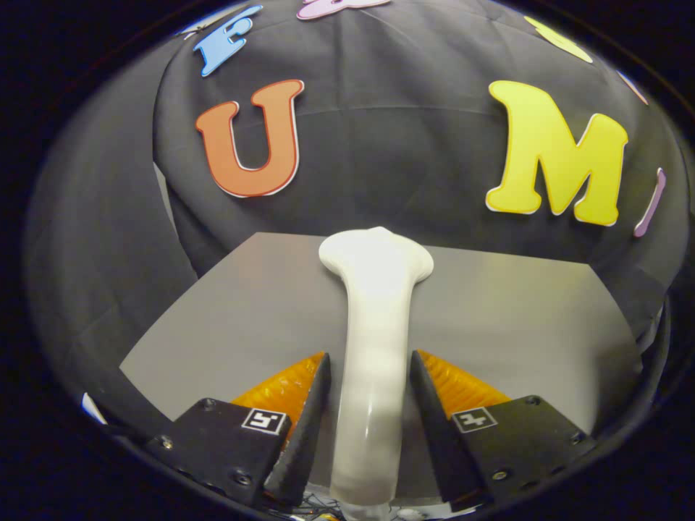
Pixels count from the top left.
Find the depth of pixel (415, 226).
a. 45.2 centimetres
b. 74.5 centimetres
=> a
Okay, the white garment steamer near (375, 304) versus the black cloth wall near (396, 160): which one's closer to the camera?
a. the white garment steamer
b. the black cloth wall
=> a
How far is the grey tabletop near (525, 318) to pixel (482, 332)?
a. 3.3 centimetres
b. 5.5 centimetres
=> b
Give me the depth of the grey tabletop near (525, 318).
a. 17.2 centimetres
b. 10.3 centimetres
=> a
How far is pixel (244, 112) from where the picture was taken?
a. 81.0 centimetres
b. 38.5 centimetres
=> b
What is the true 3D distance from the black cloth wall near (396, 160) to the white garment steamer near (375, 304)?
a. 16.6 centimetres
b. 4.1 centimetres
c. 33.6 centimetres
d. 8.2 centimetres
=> c
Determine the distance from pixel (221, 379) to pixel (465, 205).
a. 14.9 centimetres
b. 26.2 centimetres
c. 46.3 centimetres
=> c
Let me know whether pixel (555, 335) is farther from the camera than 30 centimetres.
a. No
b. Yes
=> a
